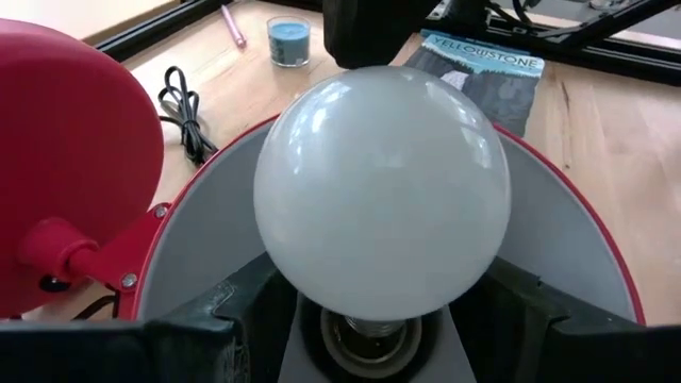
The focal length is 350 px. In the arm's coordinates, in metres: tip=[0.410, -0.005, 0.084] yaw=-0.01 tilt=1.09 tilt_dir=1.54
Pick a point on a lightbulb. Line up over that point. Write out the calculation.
Lightbulb: pixel (380, 192)
Spot straight below the gripper: (375, 254)
Gap right in the image ~ -0.004 m
Gap up in the image ~ -0.015 m, after correcting for the viewing angle (in raw pixels, the point is above the landing spot)
Image right, in the arm's axes = (cos(yaw), sin(yaw)) = (cos(-0.01), sin(-0.01)) = (1.000, -0.010)
Image up, in the arm's axes = (-sin(yaw), cos(yaw)) = (0.010, 1.000)
Move = gap right * image right + gap up * image up = -0.004 * (1.000, -0.010) + (-0.015) * (0.010, 1.000) = (-0.004, -0.015) m
Target = tip + move = (0.410, -0.005) + (-0.004, -0.015) = (0.406, -0.020) m
Distance to move = sqrt((-0.004)**2 + (-0.015)**2) = 0.016 m
Lined up to begin with (within 0.02 m)? 0.016 < 0.02, so yes
